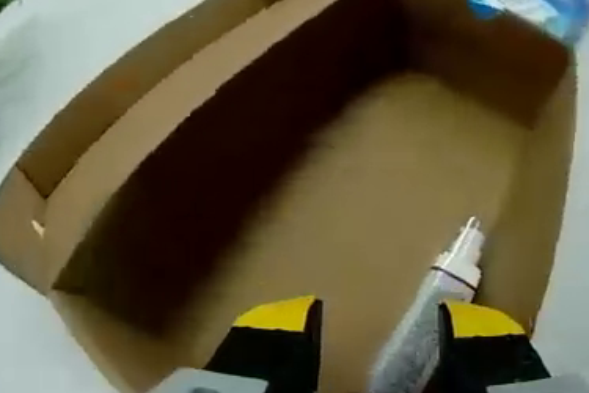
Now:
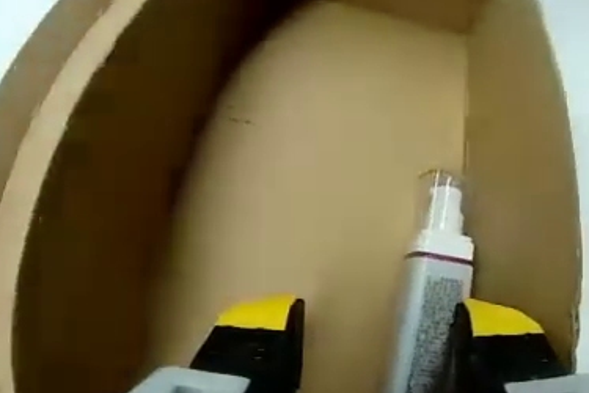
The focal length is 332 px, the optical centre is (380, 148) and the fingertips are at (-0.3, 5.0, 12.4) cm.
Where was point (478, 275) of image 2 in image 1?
[477, 299]
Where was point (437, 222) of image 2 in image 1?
[459, 252]
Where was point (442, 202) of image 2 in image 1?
[467, 239]
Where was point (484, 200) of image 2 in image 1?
[499, 246]
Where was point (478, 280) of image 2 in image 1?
[476, 301]
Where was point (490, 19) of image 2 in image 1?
[545, 117]
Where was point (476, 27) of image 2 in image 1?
[535, 122]
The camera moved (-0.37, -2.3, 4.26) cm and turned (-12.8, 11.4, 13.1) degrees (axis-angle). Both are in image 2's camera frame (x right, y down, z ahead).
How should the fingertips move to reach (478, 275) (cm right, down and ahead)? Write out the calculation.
Match in image 1: (477, 299)
Lens distortion: noticeable, but triangulation still works here
With the camera's turn undone = (477, 299) rotated by (12.8, -11.4, -13.1) degrees = (425, 197)
Shift in y = 197 - 275 = -78 px
Pixels from centre = 197 - 148 = 49 px
Depth = (focal length × move down - pixels from centre × move ahead) / shift = (332 × (-2.3) - 49 × 4.26) / (-78) = (-763.6 - 208.74) / (-78) = -972.34 / (-78) = 12.5 cm
Right of the camera ≈ 4.0 cm
Down from the camera ≈ 5.2 cm
From the fingertips = (right, down, depth) - fingertips = (4.0, 5.2, 12.5) - (-0.3, 5.0, 12.4) = (4.3, 0.2, 0.1) cm
Between the fingers? maybe
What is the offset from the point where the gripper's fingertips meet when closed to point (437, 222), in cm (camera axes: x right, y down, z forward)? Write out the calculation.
Match in image 1: (459, 252)
Lens distortion: small
With the camera's turn undone = (459, 252) rotated by (12.8, -11.4, -13.1) degrees = (402, 161)
Shift in y = 161 - 222 = -61 px
Pixels from centre = 161 - 148 = 13 px
Depth = (focal length × move down - pixels from centre × move ahead) / shift = (332 × (-2.3) - 13 × 4.26) / (-61) = (-763.6 - 55.38) / (-61) = -818.98 / (-61) = 13.4 cm
Right of the camera ≈ 2.4 cm
Down from the camera ≈ 3.1 cm
From the fingertips = (right, down, depth) - fingertips = (2.4, 3.1, 13.4) - (-0.3, 5.0, 12.4) = (2.7, -1.9, 1.0) cm
Between the fingers? no
